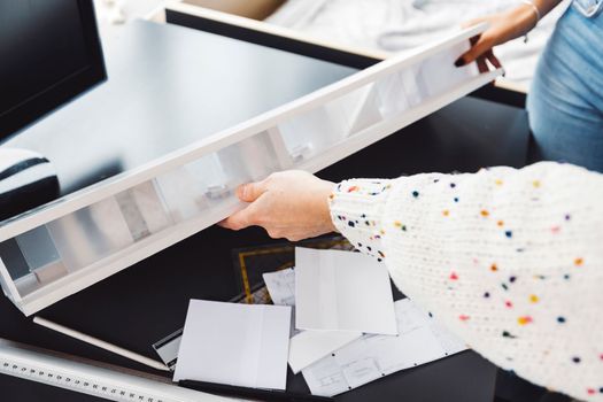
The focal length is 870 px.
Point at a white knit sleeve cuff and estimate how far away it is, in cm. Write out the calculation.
Pixel: (361, 213)
Edges: (355, 179), (368, 254)
Span in the image = sqrt((368 - 355)^2 + (254 - 179)^2) = 76 px
Real span ≈ 8.8 cm
Distance = focal length * real span / span in the image = 870 * 8.8 / 76 = 100.7 cm
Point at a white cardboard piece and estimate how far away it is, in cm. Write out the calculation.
Pixel: (236, 345)
Edges: (180, 343), (287, 346)
Span in the image = sqrt((287 - 180)^2 + (346 - 343)^2) = 107 px
Real span ≈ 13.6 cm
Distance = focal length * real span / span in the image = 870 * 13.6 / 107 = 110.6 cm
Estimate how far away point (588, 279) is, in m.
0.83
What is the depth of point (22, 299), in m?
1.06
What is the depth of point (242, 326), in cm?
112.8
